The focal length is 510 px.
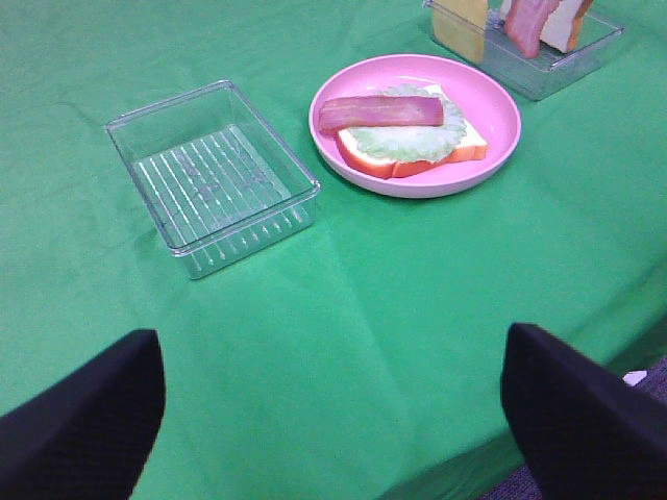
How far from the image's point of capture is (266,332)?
39.9cm

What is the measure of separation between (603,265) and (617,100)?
24.0cm

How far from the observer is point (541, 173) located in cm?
50.5

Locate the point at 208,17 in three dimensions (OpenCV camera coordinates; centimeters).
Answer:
(-17.1, -29.4, 72.4)

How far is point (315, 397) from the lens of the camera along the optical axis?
0.365 meters

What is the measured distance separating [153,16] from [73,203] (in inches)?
14.17

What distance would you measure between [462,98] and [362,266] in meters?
0.246

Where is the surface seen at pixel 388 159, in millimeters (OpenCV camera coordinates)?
(54, -64, 490)

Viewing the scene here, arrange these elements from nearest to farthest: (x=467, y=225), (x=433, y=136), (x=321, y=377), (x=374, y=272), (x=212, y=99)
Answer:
(x=321, y=377)
(x=374, y=272)
(x=467, y=225)
(x=433, y=136)
(x=212, y=99)

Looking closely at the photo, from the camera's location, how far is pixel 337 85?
1.849 feet

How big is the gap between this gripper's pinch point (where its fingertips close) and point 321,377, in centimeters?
26.6

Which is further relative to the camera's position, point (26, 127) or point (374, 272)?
point (26, 127)

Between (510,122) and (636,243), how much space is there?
16.2 cm

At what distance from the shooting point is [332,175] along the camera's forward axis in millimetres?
510

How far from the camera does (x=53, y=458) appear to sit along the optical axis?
2.96 inches

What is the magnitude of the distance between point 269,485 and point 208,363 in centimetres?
9.8

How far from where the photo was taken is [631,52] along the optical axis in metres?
0.636

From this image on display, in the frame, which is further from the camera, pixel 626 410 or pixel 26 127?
pixel 26 127

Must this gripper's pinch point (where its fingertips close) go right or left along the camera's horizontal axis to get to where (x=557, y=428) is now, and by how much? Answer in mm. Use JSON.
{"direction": "right", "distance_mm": 42}

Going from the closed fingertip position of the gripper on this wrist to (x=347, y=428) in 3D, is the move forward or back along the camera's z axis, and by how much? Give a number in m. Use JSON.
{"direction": "forward", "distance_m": 0.230}

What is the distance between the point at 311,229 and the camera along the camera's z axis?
465 millimetres

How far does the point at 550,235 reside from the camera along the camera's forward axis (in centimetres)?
45.4

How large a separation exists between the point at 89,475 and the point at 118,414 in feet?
0.040

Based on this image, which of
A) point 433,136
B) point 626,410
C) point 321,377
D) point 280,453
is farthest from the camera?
point 433,136

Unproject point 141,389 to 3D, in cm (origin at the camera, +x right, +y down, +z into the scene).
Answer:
(-3.9, 3.3, 10.6)

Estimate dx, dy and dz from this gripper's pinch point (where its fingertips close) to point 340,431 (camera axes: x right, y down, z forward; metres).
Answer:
(0.006, 0.107, 0.229)

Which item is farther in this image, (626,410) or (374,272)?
(374,272)
